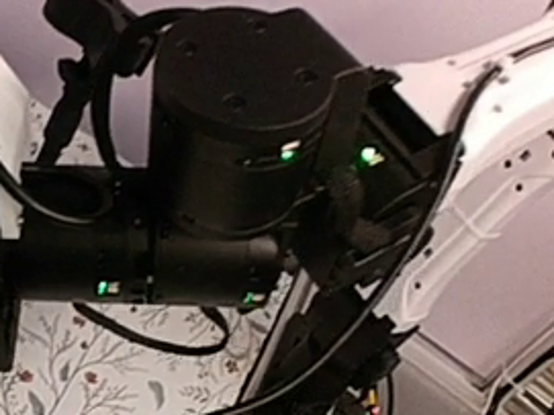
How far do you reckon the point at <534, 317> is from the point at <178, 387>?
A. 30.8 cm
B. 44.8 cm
B.
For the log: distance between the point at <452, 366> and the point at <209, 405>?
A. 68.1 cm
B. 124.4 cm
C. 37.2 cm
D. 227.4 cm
C.
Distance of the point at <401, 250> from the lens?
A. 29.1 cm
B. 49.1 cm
A.
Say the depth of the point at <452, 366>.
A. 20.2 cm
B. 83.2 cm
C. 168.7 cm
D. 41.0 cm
B.
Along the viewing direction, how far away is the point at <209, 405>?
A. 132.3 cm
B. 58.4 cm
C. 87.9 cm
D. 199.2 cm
B.
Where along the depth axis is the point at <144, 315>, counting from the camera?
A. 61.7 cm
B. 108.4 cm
A.
